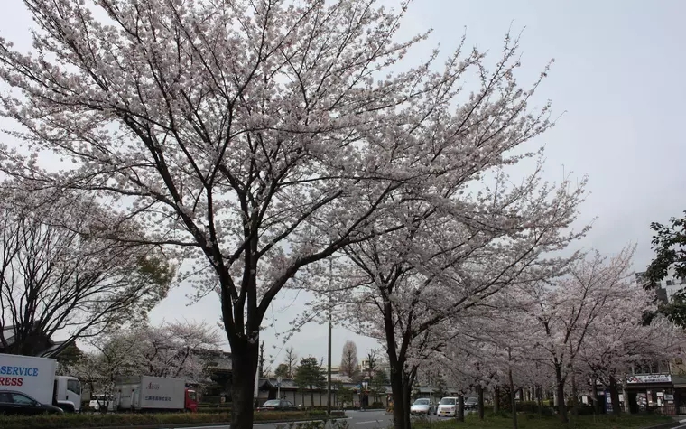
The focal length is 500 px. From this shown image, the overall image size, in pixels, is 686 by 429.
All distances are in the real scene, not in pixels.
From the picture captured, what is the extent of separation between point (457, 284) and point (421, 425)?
10.4m

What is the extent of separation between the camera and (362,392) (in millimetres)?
53562

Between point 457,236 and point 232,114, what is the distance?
218 inches

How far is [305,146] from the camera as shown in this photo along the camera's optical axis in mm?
6500

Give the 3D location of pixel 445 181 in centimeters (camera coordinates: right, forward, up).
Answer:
(165, 805, 54)

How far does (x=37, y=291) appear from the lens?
671 inches

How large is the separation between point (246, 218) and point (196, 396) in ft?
91.5

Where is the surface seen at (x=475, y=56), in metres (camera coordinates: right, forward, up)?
(1.97, 7.45, 2.35)

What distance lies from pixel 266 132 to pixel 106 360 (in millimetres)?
29444

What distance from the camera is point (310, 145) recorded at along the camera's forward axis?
6.46m

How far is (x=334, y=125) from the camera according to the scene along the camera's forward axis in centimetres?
645

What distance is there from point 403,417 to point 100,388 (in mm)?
25144

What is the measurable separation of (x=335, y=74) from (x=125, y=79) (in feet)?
9.06

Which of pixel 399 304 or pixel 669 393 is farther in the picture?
pixel 669 393

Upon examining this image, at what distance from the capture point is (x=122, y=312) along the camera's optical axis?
1989cm

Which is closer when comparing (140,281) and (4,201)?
(4,201)

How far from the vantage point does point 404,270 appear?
10.7 meters

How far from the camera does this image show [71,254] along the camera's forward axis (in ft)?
27.1

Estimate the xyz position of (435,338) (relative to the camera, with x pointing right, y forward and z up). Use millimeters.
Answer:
(2434, 13148, -3254)

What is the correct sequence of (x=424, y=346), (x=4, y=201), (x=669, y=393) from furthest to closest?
(x=669, y=393), (x=424, y=346), (x=4, y=201)

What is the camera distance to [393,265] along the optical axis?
10031 millimetres

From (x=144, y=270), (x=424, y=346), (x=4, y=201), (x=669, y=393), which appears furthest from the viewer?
(x=669, y=393)

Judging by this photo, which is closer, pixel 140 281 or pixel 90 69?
pixel 90 69
